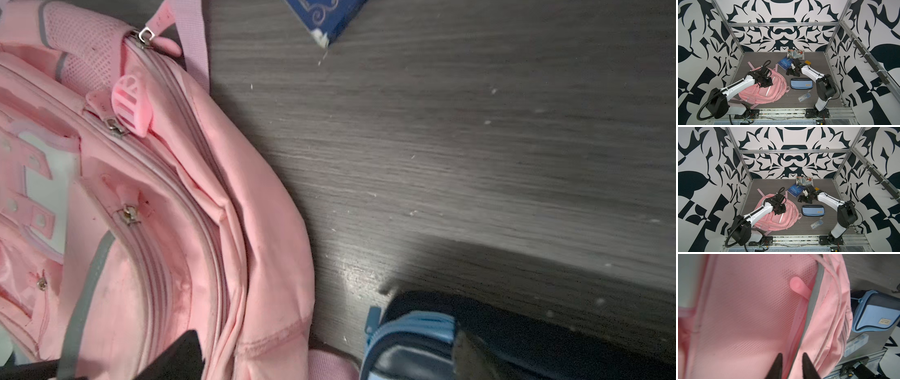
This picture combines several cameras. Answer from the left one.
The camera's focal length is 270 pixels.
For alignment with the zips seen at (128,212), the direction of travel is left.
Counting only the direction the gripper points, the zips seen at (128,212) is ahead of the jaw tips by nine centimetres.
